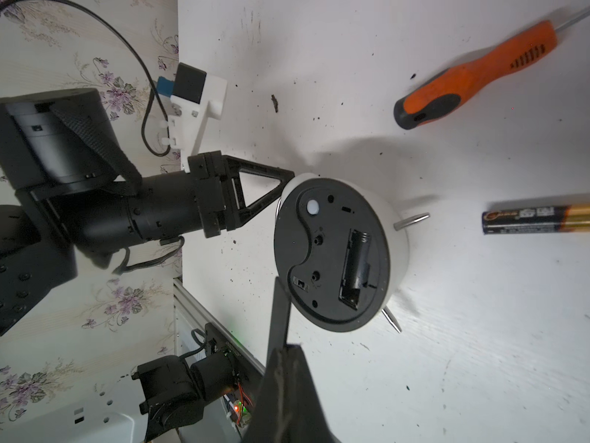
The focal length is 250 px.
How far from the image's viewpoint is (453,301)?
7.52 inches

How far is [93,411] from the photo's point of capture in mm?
283

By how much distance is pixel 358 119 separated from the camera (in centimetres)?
23.4

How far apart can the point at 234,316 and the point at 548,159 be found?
16.38 inches

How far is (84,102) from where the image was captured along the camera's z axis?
0.542 ft

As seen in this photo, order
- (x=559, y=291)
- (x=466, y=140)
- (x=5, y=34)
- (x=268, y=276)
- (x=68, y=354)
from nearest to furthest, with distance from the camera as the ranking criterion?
(x=559, y=291) → (x=466, y=140) → (x=268, y=276) → (x=5, y=34) → (x=68, y=354)

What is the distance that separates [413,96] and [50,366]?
2.514 feet

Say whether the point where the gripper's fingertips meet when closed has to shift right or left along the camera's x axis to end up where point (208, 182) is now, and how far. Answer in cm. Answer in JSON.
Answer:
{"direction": "left", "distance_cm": 6.7}

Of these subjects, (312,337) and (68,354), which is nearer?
(312,337)

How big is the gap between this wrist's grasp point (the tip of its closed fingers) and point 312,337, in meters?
0.216

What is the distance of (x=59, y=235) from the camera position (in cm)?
18.2

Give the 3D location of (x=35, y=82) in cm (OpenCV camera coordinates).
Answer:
(-47.5, -23.7, 42.4)

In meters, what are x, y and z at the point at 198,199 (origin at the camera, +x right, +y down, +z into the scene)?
(-0.080, -0.017, 0.200)

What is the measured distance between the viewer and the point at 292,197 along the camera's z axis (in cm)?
20.1

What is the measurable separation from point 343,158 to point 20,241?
0.877 ft

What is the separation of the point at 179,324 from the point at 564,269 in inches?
27.39

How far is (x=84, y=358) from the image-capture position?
53.3cm

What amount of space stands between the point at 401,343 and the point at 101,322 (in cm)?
63.7

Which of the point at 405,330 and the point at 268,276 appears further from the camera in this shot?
the point at 268,276

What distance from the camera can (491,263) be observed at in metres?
0.173

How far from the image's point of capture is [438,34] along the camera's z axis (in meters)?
0.184

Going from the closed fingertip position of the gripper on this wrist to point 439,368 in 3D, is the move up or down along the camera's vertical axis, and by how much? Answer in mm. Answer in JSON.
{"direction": "down", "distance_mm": 57}

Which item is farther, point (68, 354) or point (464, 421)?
point (68, 354)

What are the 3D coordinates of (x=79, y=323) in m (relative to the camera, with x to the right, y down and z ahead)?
(-0.472, 0.208, 0.517)

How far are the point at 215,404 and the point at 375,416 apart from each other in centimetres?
40.4

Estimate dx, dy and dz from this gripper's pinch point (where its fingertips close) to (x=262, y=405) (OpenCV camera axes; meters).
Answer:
(-0.004, -0.003, -0.028)

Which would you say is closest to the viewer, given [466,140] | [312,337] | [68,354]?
[466,140]
